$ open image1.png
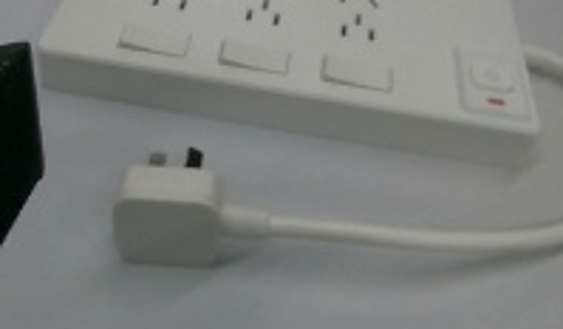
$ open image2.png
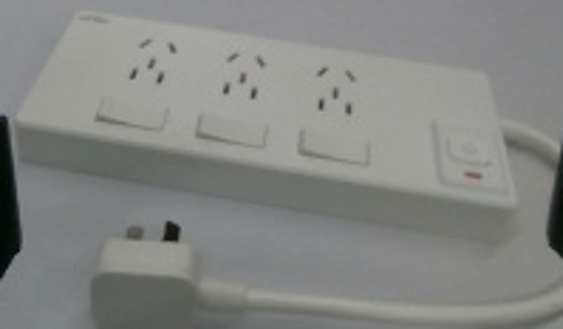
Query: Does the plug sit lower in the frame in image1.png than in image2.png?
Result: no
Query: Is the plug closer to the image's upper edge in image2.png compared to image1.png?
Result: no
